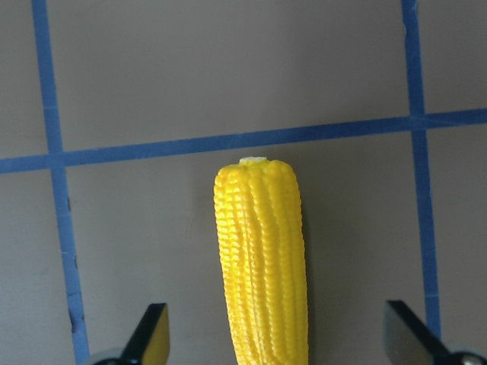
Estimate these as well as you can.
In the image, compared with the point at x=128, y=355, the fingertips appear higher.
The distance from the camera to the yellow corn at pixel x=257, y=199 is 19.5 cm.
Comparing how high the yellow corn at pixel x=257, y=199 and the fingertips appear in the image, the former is higher.
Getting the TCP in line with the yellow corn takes 0.6 cm to the left and 4.5 cm up.
